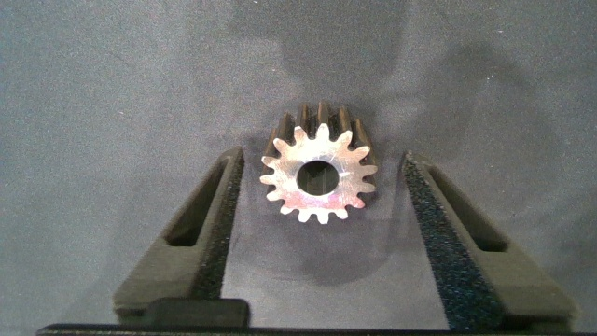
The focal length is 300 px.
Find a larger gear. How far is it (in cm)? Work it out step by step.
Pixel: (312, 187)
Opposite edges: (262, 157), (377, 168)
Size in pixels = √((377 − 262)² + (168 − 157)²) = 116 px
Real size ≈ 3.9 cm
Depth = focal length × real size / size in pixels = 300 × 3.9 / 116 = 10.1 cm
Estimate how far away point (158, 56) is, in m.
0.114
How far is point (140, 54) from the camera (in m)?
0.114
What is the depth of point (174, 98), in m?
0.122
